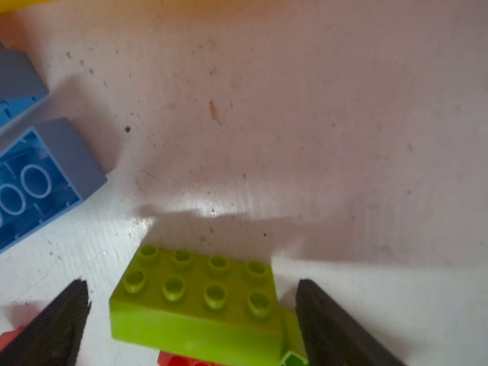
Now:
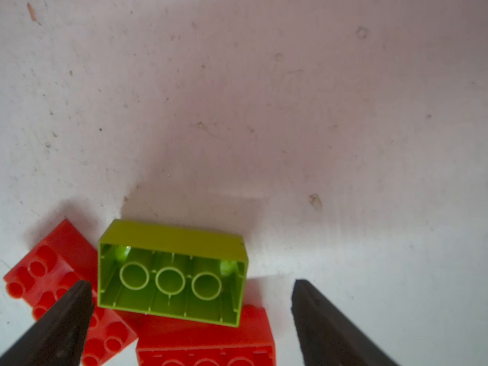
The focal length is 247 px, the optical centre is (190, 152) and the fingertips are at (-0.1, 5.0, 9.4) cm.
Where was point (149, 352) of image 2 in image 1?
out of view
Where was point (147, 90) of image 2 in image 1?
[331, 205]
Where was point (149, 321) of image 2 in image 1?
out of view
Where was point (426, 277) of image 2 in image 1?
out of view
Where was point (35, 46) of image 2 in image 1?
[209, 145]
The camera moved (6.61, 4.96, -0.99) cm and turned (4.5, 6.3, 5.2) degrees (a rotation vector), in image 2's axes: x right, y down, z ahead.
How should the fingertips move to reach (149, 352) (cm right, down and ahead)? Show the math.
Match in image 1: out of view, so can't triangulate
Estimated depth ≈ 11.8 cm
Right of the camera ≈ -1.9 cm
Down from the camera ≈ 9.0 cm
Offset = (right, down, depth) − fingertips = (-1.9, 9.0, 11.8) − (-0.1, 5.0, 9.4) = (-1.8, 4.0, 2.4) cm
Is that point where the fingertips would close? no
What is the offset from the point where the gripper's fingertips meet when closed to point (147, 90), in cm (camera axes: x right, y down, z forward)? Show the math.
Match in image 1: (331, 205)
Lens distortion: small
With the camera's turn undone = (331, 205) rotated by (-4.5, -6.3, -5.2) degrees = (304, 211)
Shift in x = 304 − 147 = 157 px
Pixels from centre = 304 − 190 = 114 px
Depth = (focal length × move right − pixels from centre × move ahead) ÷ shift = (247 × 6.61 − 114 × (-0.99)) ÷ 157 = (1632.67 − (-112.86)) ÷ 157 = 1745.53 ÷ 157 = 11.1 cm
Right of the camera ≈ -1.9 cm
Down from the camera ≈ -2.6 cm
Offset = (right, down, depth) − fingertips = (-1.9, -2.6, 11.1) − (-0.1, 5.0, 9.4) = (-1.8, -7.6, 1.7) cm
Is that point where the fingertips would close? no
